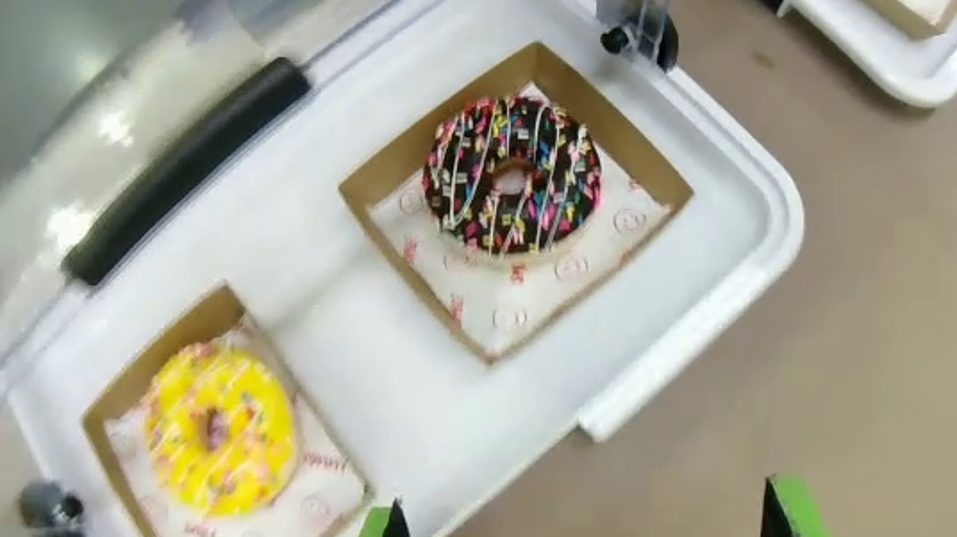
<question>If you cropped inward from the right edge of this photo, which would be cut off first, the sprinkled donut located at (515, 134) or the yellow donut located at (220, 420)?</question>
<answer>the sprinkled donut</answer>
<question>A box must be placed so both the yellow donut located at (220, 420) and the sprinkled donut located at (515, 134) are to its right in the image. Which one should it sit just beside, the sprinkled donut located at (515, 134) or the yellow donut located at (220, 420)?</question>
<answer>the yellow donut</answer>
